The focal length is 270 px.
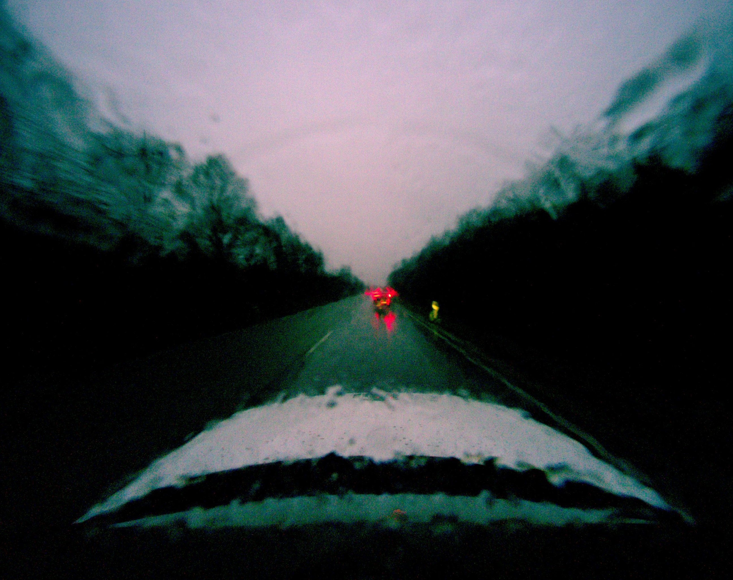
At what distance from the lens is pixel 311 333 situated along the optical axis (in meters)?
10.00

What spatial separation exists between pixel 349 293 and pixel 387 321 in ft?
137

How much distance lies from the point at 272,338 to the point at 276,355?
2655mm

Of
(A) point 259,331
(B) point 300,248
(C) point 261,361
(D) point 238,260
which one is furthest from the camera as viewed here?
(B) point 300,248

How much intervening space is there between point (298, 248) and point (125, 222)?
24.2 metres

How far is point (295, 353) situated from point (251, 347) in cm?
172

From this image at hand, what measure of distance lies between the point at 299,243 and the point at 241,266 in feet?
62.8

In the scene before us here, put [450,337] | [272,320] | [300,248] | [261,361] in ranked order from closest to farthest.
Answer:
[261,361], [450,337], [272,320], [300,248]

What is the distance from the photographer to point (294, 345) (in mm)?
7906

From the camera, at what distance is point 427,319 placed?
1434cm

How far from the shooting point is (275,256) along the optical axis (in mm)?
30990

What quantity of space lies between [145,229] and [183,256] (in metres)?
3.53

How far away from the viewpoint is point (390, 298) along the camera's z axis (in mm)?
23634

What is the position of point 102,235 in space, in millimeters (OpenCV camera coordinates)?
(-10620, -2069, 10808)

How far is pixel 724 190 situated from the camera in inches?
369

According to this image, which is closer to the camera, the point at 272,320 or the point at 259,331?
the point at 259,331

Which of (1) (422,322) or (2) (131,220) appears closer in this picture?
(1) (422,322)

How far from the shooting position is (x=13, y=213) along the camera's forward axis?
338 inches

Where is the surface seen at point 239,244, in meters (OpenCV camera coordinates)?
(-10.90, -3.59, 22.56)

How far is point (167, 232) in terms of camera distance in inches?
578

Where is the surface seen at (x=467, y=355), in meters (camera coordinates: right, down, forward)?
(2.23, 1.56, 6.42)

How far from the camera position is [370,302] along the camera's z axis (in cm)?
2350

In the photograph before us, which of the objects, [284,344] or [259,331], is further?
[259,331]
